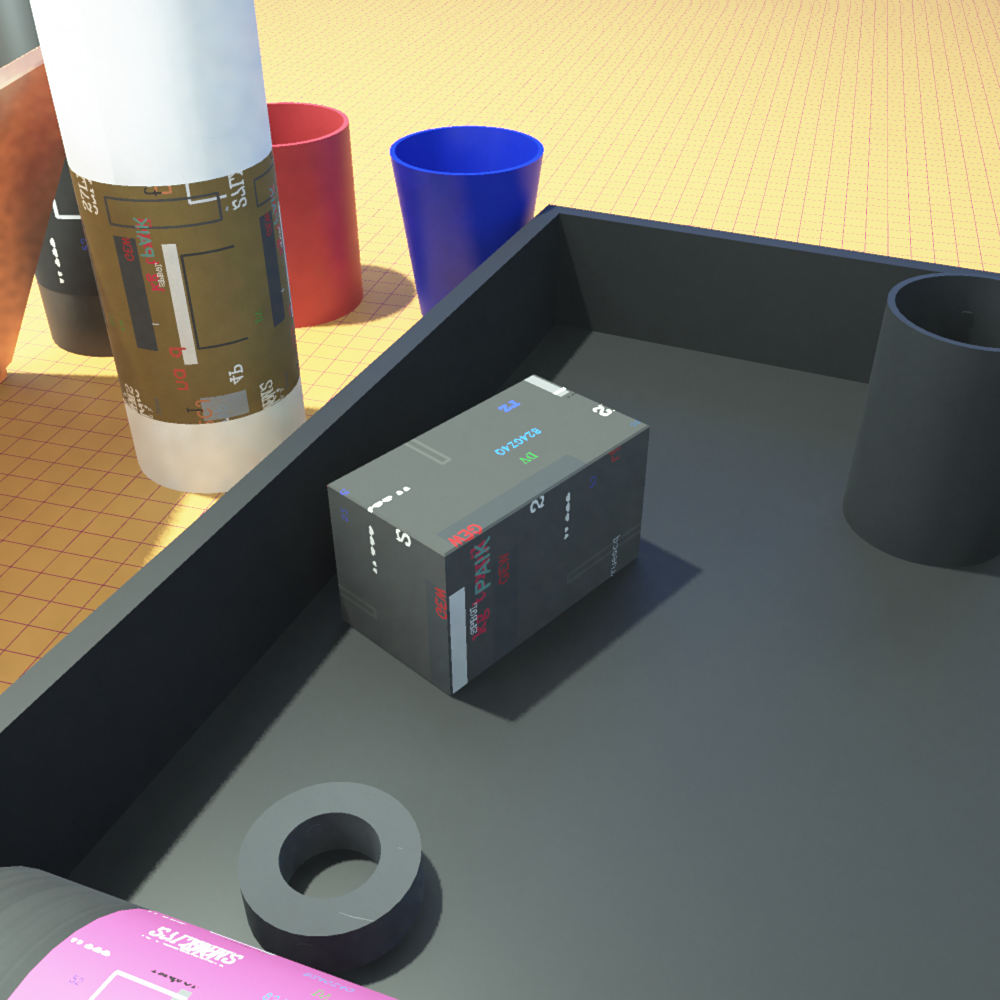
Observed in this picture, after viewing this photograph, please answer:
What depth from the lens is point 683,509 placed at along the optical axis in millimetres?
524

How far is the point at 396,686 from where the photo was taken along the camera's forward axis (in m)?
0.429

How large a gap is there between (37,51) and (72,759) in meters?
0.314

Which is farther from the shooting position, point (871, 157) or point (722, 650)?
point (871, 157)

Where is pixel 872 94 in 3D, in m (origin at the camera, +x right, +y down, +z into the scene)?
(0.379, -0.412, 1.112)

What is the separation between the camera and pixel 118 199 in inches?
17.97

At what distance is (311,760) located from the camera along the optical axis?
1.306 feet

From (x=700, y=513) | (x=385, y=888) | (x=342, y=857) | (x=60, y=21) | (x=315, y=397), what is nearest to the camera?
(x=385, y=888)

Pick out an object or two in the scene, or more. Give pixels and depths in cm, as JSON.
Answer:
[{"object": "box", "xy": [488, 527], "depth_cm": 39.7}, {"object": "cup", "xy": [462, 203], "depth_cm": 62.4}]

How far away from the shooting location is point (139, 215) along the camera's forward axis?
18.06 inches

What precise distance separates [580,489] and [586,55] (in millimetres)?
957

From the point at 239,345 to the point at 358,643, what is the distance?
15.4cm

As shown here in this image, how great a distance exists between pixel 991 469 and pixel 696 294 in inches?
8.94

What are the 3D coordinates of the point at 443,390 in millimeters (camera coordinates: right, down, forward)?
(-28, -55, 548)

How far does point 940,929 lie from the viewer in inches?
13.46

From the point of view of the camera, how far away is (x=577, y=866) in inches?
14.21

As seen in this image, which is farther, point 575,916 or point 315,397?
point 315,397

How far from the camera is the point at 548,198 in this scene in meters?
0.873
